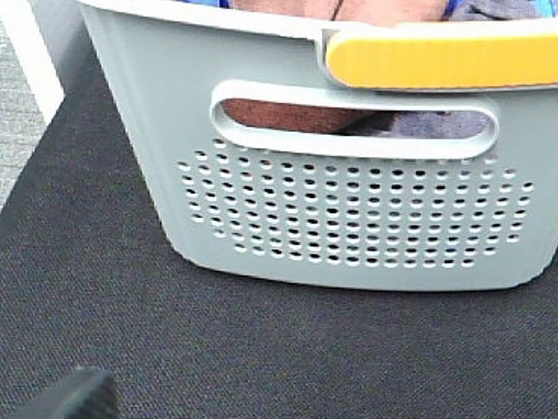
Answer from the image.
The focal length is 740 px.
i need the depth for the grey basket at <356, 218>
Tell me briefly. Estimated at 14.5 inches.
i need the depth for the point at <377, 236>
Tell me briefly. Estimated at 14.9 inches.
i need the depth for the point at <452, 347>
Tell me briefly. Estimated at 15.6 inches.
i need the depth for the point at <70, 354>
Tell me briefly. Estimated at 16.2 inches.
